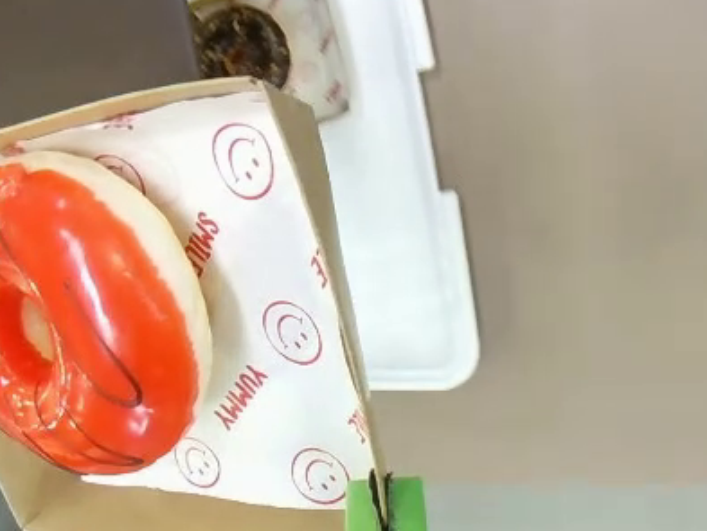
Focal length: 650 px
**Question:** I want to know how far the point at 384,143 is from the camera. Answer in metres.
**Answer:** 0.542 m

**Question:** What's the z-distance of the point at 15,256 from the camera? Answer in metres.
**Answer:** 0.144 m

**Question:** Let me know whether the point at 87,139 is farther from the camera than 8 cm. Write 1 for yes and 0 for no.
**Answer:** 1

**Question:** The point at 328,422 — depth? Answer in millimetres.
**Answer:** 171 mm

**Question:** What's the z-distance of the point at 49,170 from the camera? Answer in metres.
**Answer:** 0.143 m

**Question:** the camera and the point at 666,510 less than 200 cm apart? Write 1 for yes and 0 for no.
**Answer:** 1

